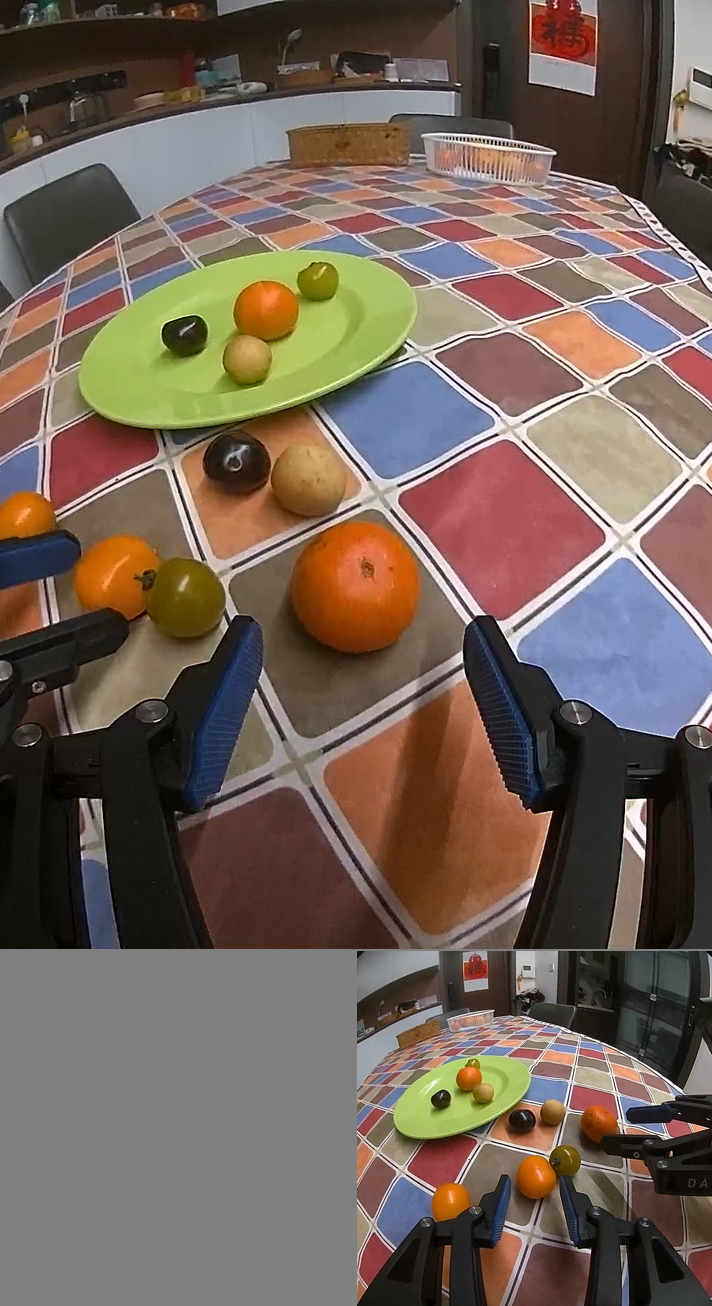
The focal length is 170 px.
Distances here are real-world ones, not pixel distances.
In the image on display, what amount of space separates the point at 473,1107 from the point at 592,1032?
241.0 centimetres

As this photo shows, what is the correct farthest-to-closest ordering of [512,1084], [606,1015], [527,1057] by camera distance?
[606,1015] > [527,1057] > [512,1084]

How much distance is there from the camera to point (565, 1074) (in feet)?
0.937

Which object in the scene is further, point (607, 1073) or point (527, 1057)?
point (527, 1057)

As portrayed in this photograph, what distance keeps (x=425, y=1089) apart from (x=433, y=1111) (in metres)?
0.075

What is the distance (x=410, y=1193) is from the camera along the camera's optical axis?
0.408 feet

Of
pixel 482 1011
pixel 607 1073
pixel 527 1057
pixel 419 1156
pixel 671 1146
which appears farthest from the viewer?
pixel 482 1011

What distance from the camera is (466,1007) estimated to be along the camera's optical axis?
170.2 centimetres

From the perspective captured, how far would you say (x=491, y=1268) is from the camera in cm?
8.7

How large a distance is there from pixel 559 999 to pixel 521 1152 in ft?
6.654

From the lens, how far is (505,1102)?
19.3 centimetres

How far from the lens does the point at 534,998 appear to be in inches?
64.44

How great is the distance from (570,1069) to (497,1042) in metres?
0.274

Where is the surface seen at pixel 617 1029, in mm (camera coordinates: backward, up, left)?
(-1154, 879, -722)

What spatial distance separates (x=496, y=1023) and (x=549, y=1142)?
2.801 ft

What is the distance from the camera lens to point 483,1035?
1.791 ft

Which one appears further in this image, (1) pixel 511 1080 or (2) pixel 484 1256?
(1) pixel 511 1080

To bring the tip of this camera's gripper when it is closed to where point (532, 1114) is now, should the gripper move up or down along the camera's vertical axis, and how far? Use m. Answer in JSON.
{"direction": "up", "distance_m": 0.056}

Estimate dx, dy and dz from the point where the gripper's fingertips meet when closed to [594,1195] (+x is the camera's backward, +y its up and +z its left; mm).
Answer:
(-2, -17, -51)

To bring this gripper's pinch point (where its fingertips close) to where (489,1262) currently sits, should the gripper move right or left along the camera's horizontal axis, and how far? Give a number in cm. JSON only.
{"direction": "left", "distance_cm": 3.4}

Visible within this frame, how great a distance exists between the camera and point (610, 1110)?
216mm

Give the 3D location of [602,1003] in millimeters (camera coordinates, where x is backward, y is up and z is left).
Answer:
(-2184, 2224, -1195)

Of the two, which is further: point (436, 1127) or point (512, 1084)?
point (512, 1084)

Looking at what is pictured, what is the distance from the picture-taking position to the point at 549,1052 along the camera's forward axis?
37.1 centimetres

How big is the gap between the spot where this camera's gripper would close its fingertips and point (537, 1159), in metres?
0.017

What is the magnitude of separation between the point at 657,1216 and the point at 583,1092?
196 millimetres

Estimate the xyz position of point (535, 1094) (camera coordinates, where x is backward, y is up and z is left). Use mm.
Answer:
(-237, 49, -2)
